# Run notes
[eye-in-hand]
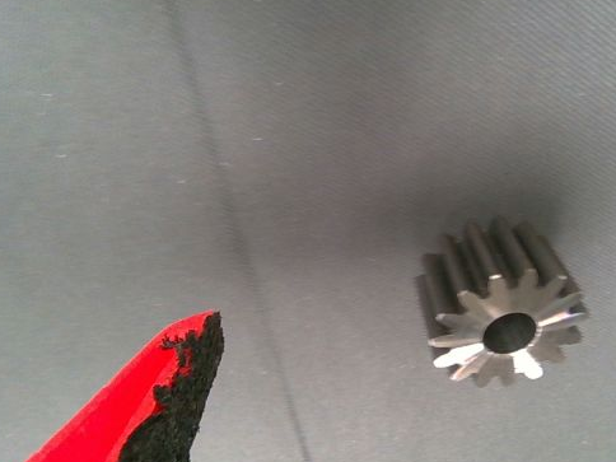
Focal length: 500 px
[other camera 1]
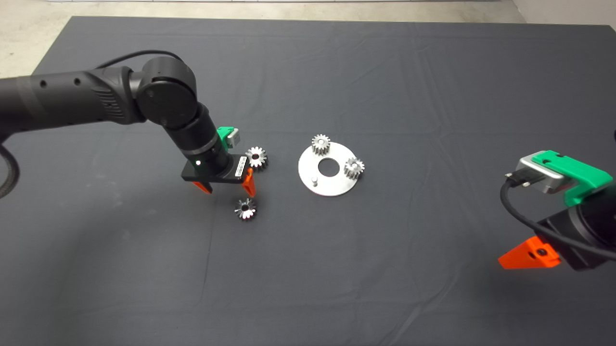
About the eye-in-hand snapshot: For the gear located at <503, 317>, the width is 4 cm.
